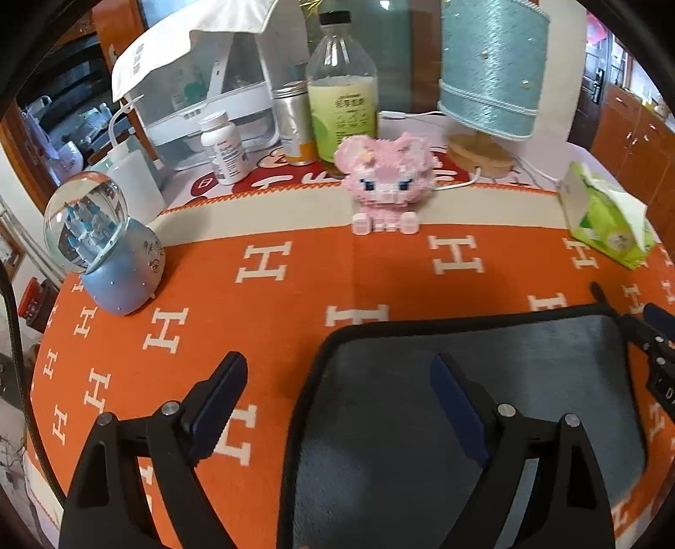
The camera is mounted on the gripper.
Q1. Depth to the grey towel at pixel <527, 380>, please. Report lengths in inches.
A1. 5.3

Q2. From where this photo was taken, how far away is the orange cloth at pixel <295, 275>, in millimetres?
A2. 217

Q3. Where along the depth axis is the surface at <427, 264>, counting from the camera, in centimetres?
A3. 20.8

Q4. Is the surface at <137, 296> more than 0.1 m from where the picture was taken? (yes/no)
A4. Yes

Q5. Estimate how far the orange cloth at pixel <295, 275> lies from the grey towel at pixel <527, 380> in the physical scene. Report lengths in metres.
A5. 0.201

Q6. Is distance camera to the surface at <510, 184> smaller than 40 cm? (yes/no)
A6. Yes

